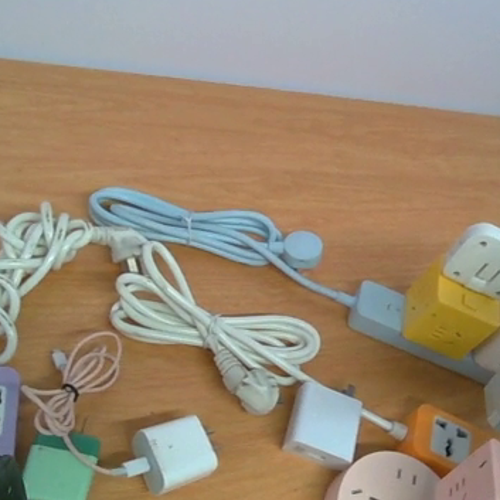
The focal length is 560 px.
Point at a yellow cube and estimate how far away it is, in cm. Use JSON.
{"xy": [449, 317], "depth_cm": 45.5}
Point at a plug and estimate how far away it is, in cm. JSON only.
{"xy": [177, 451], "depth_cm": 36.4}
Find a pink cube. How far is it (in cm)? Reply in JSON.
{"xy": [478, 495], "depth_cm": 33.9}
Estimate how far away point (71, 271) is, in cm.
45.5
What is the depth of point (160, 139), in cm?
58.5
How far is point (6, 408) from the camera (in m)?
0.345
